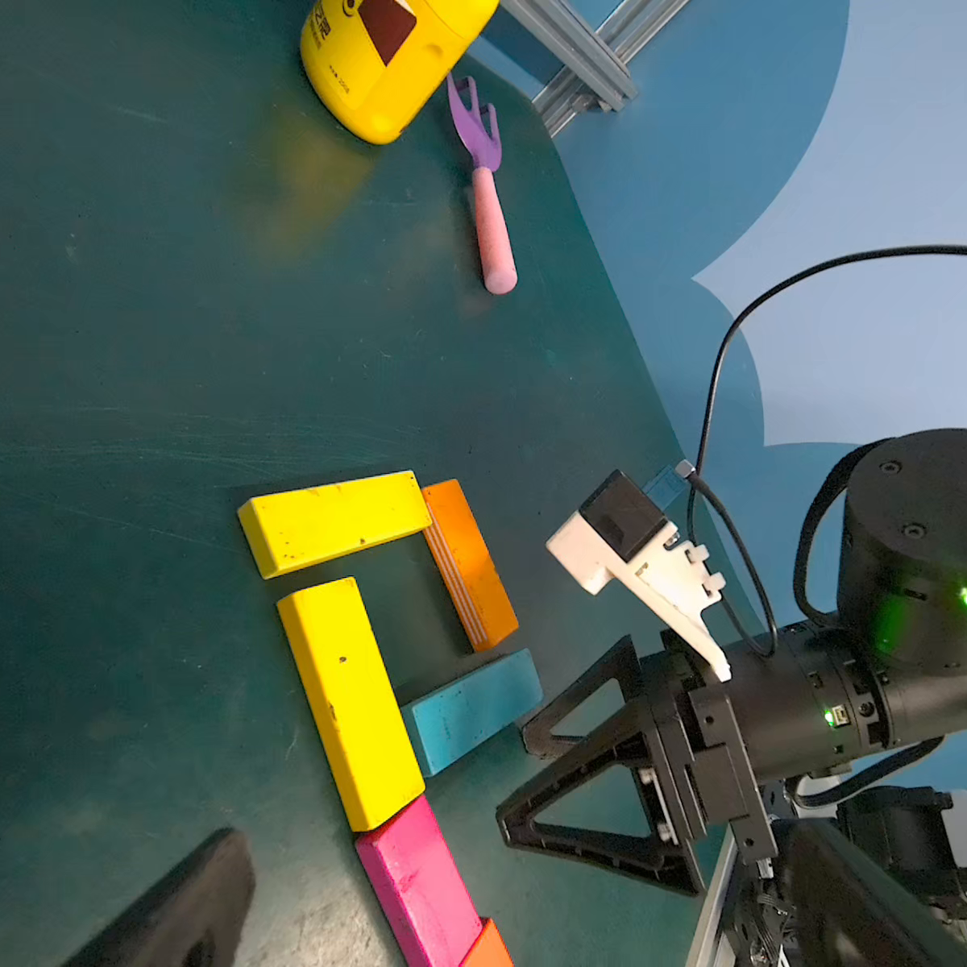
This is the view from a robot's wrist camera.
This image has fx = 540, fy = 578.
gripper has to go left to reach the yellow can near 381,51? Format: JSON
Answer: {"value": true}
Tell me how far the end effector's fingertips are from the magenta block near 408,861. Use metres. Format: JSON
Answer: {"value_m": 0.139}
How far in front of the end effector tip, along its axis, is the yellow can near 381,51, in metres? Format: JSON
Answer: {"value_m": 0.300}
